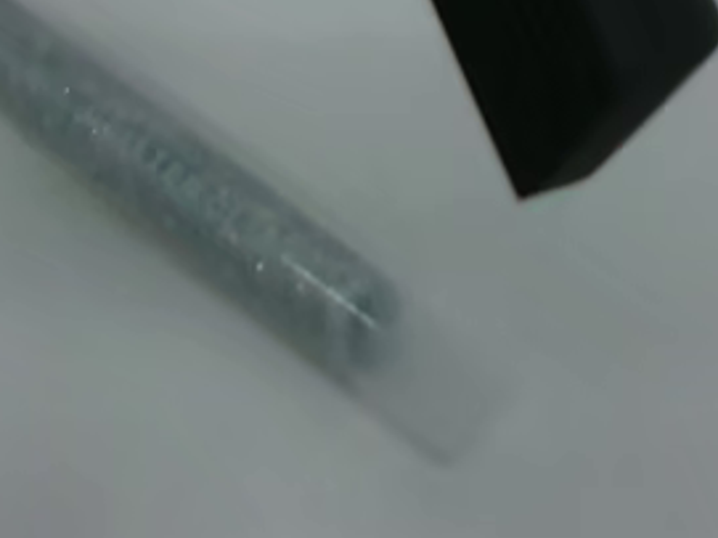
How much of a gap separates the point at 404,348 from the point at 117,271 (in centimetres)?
4.2

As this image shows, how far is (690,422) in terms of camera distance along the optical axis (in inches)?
8.92

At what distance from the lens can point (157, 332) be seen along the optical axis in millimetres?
222

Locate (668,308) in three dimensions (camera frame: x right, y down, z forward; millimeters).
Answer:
(45, 6, 233)

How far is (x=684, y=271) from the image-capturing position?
236 millimetres

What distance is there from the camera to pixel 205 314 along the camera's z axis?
0.224 m

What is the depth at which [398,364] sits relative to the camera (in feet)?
0.736

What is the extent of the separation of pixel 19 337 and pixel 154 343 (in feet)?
0.060

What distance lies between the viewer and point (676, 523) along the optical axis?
22.1 centimetres

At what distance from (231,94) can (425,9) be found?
0.112ft

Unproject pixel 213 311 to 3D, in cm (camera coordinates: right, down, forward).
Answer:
(-2.0, 0.6, 22.4)

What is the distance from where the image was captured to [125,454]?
21.5cm

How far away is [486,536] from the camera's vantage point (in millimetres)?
217

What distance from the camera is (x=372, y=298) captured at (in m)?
0.216

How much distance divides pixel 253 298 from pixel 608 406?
52 millimetres

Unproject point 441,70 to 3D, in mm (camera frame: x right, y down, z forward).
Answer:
(13, -30, 244)

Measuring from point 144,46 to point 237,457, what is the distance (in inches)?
2.55
